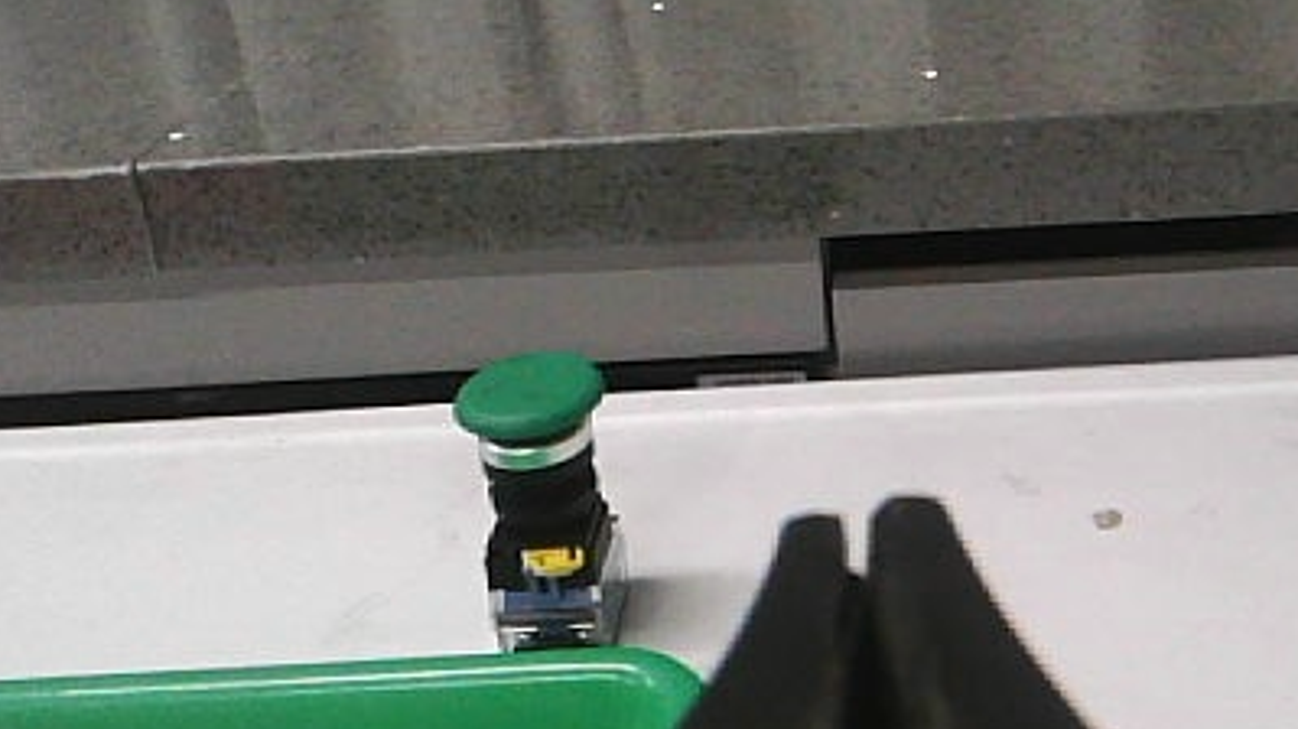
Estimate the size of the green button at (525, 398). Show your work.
True size ≈ 3.8 cm
Endpoints: (455, 409), (603, 387)
Apparent size = √((603 − 455)² + (409 − 387)²) = 150 px
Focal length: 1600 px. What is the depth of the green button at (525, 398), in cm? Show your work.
Depth = focal length × true size / apparent size = 1600 × 3.8 / 150 = 40.5 cm
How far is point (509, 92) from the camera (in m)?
0.582
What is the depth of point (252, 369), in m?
0.577
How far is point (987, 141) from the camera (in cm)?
51.9
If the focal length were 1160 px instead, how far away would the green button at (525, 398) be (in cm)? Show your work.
Depth = focal length × true size / apparent size = 1160 × 3.8 / 150 = 29.4 cm
